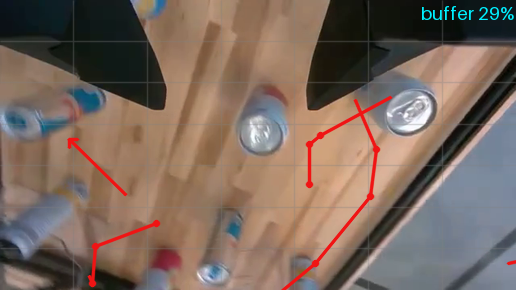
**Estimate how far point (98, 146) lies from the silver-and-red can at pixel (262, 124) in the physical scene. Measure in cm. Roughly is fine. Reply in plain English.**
My estimate is 35 cm.

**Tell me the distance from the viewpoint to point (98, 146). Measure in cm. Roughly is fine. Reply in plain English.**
Somewhere near 48 cm.

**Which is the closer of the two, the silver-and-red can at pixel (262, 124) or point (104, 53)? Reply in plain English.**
Point (104, 53) is closer to the camera.

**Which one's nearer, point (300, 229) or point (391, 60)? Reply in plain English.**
Point (391, 60), it seems.

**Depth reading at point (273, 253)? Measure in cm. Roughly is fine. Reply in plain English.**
55 cm from the camera.

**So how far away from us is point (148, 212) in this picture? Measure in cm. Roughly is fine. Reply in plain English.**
54 cm or so.

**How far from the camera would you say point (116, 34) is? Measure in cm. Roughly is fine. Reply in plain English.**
8 cm, roughly.

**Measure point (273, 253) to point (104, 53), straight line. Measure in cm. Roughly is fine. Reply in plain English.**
That's roughly 55 cm.

